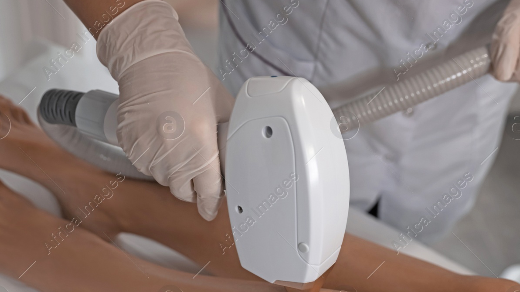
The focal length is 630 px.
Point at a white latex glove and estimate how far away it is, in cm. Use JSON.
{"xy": [165, 102], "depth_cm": 46.9}
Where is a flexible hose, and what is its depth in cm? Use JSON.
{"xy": [415, 88], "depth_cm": 53.5}
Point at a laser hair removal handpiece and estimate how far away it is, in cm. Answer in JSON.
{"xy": [254, 172], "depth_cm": 38.8}
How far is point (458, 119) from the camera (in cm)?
66.5
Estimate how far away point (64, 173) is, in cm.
68.1
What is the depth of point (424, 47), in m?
0.594
